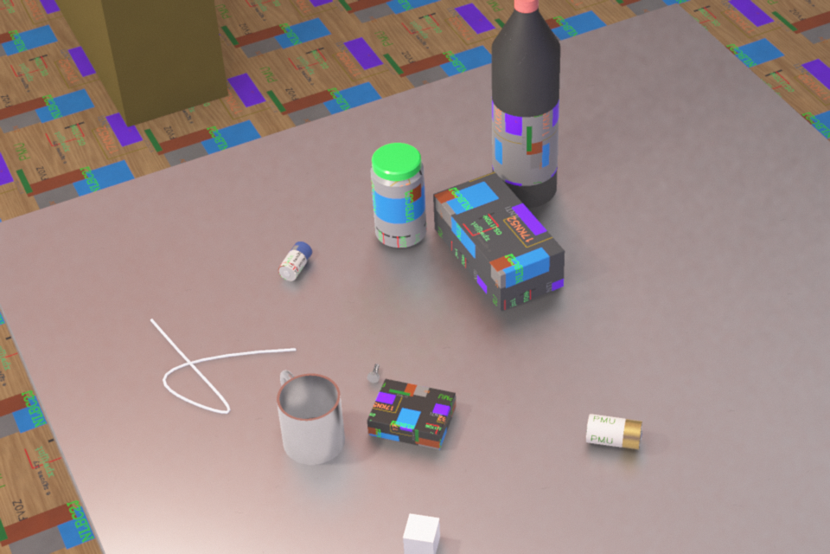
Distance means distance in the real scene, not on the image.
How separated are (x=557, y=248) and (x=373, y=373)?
0.932 ft

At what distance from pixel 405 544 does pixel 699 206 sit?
2.257 feet

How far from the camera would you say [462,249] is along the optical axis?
2.053m

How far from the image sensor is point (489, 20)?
400.2cm

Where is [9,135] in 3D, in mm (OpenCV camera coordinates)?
(-953, -333, 3740)

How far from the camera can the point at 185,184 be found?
2.214 meters

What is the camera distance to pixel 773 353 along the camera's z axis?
1.936 meters

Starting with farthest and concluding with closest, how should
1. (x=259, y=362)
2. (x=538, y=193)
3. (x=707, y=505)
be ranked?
(x=538, y=193) > (x=259, y=362) > (x=707, y=505)

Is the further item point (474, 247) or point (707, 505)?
point (474, 247)

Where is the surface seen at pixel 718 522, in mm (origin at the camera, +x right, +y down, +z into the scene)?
(335, 271, 1755)

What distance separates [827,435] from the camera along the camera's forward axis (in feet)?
6.031

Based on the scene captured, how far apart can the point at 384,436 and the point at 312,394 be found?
0.320ft

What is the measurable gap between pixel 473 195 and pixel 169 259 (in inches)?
16.19

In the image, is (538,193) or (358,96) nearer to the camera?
(538,193)

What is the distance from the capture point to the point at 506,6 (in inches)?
159.20

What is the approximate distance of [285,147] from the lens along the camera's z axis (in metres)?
2.264

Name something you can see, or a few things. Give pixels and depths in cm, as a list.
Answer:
- battery (295,260): 205.5 cm
- jar (399,195): 203.0 cm

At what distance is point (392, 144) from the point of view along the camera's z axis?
205.1 centimetres
